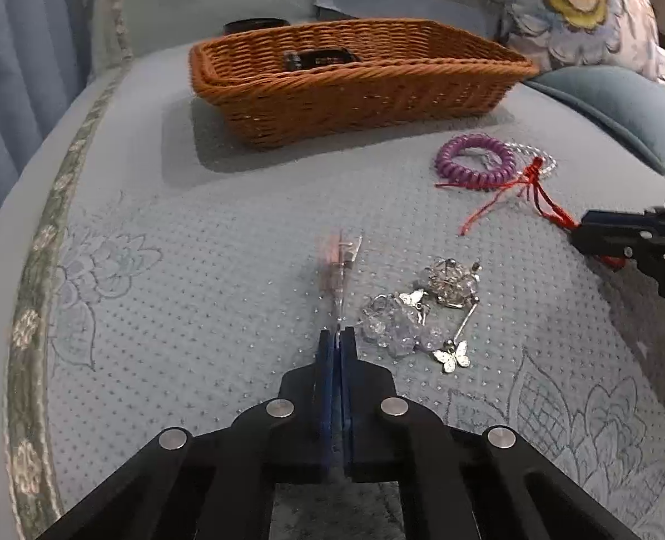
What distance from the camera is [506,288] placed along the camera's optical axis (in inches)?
5.81

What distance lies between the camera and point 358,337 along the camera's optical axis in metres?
0.13

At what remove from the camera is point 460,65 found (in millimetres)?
201

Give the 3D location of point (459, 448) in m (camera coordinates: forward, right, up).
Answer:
(0.061, 0.026, -0.037)

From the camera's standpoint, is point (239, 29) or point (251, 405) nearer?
point (251, 405)

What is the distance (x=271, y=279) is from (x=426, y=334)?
7.3cm

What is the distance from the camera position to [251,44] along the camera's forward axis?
291 mm

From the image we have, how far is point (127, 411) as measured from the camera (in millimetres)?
113

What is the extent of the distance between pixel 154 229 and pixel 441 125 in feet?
0.76

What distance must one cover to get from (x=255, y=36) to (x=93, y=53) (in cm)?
84.2

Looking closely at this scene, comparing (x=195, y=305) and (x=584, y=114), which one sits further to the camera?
(x=584, y=114)

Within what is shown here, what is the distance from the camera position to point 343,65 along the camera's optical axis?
183 mm

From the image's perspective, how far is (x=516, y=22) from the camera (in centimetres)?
37.4

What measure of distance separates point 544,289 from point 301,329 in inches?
4.66

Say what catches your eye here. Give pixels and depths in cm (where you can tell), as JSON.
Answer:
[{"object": "silver hair clip", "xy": [340, 272], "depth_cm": 15.5}, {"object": "wicker basket", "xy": [355, 105], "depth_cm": 21.9}, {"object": "crystal bead chain", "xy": [410, 323]}]

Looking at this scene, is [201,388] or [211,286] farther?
[211,286]

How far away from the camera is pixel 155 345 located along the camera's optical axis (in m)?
0.13

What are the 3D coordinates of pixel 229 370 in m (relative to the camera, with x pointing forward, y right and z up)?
(0.127, -0.040, -0.040)
